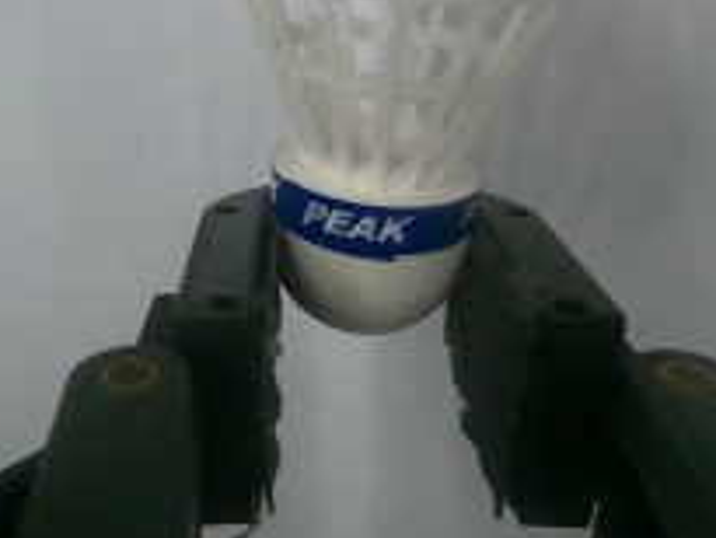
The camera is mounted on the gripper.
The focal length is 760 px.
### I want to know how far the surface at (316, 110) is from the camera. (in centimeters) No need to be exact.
I'd estimate 7 cm.

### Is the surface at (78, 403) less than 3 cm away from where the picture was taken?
no

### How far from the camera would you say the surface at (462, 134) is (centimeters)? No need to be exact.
It's about 7 cm away.

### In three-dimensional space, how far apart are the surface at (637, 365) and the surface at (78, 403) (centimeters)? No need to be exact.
It comes to 5 cm.

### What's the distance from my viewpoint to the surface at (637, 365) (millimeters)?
72 mm or so.

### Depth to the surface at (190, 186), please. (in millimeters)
168 mm or so.

